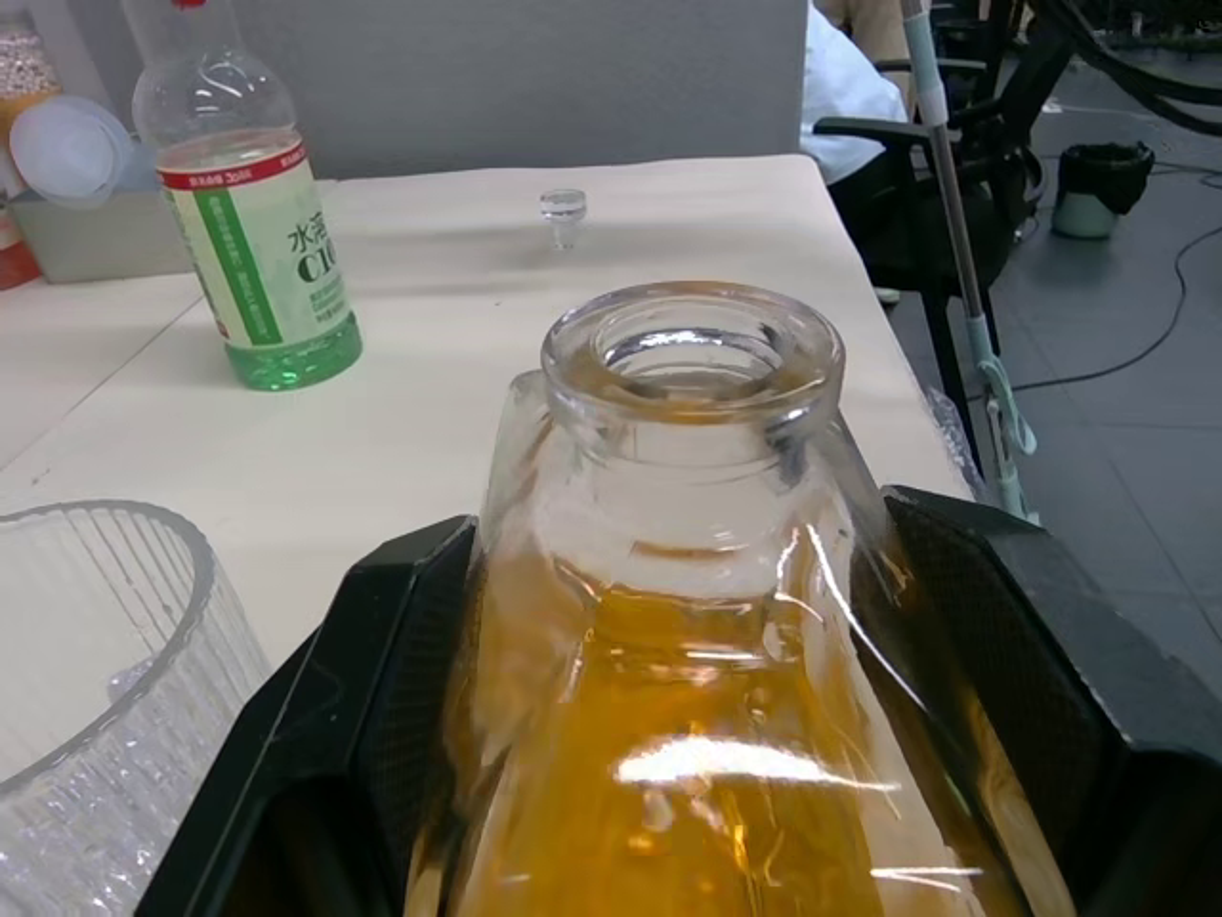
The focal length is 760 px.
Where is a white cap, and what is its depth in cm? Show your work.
Position in the image: (69, 148)
Opposite edges: (42, 194), (93, 104)
Span in pixels = √((93 - 42)² + (194 - 104)²) = 103 px
Real span ≈ 6.1 cm
Distance from the camera = focal length × real span / span in pixels = 760 × 6.1 / 103 = 45.0 cm
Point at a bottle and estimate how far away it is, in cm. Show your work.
Position in the image: (214, 113)
Opposite edges: (176, 209), (305, 157)
Span in pixels = √((305 - 176)² + (209 - 157)²) = 139 px
Real span ≈ 5.8 cm
Distance from the camera = focal length × real span / span in pixels = 760 × 5.8 / 139 = 31.7 cm
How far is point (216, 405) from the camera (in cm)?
34.6
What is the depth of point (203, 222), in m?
0.313
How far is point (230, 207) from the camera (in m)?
0.309
